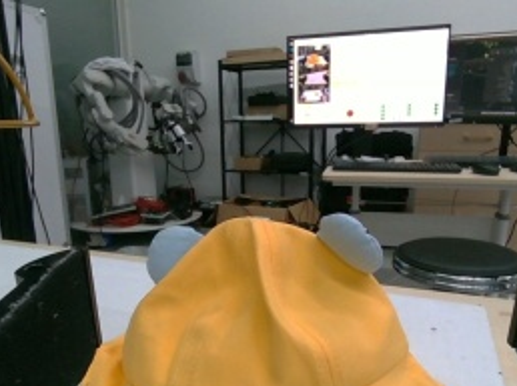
Input: Quick one: depth of the hat?
A) 0.124 meters
B) 0.221 meters
Output: B
Input: how far is the monitor at (x=367, y=75) from the hat at (x=261, y=381) in real life
A) 17.875 meters
B) 3.729 meters
C) 1.703 meters
D) 8.165 meters
Output: C
Input: Determine the physical width of the monitor at (x=367, y=75).
A) 0.660 meters
B) 0.353 meters
Output: B
Input: how big is the monitor at (x=367, y=75) lengthwise
A) 0.598 meters
B) 0.388 meters
Output: A
